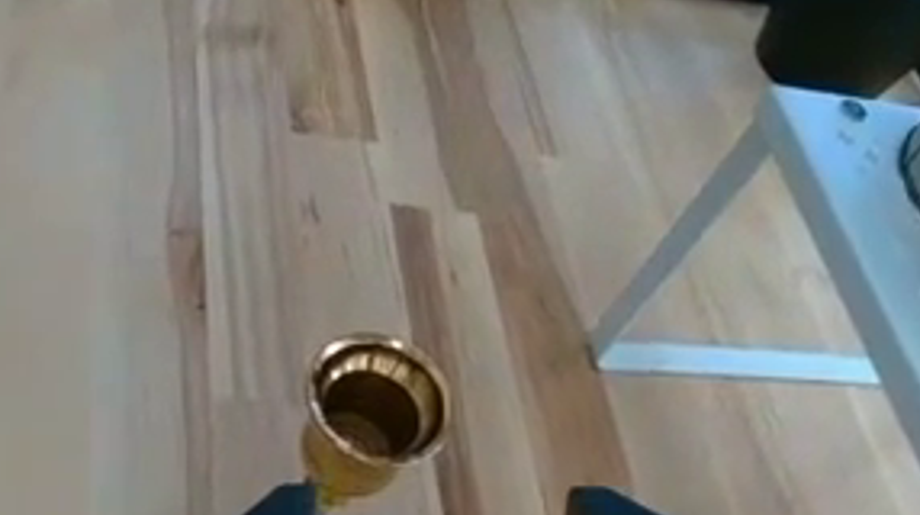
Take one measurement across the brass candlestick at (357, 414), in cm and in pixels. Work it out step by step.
True size ≈ 3.4 cm
Edges: (304, 439), (442, 377)
Size in pixels = √((442 - 304)² + (439 - 377)²) = 151 px
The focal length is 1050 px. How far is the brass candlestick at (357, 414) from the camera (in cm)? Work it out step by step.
Depth = focal length · true size / size in pixels = 1050 · 3.4 / 151 = 23.6 cm
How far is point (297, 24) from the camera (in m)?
0.549
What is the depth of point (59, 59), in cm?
48.4
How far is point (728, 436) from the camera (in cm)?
46.6
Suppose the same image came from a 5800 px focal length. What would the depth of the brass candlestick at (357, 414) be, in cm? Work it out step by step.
Depth = focal length · true size / size in pixels = 5800 · 3.4 / 151 = 130.6 cm
